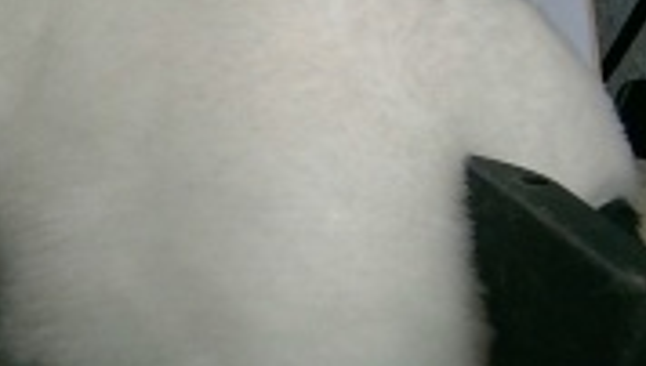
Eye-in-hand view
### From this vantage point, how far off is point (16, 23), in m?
0.100 meters

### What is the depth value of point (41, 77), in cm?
9.5 centimeters

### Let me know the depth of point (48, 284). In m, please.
0.088 meters

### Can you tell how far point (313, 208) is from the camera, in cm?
9.1 centimeters

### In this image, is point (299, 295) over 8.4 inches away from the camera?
No

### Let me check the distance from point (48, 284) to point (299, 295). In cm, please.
2.9 centimeters

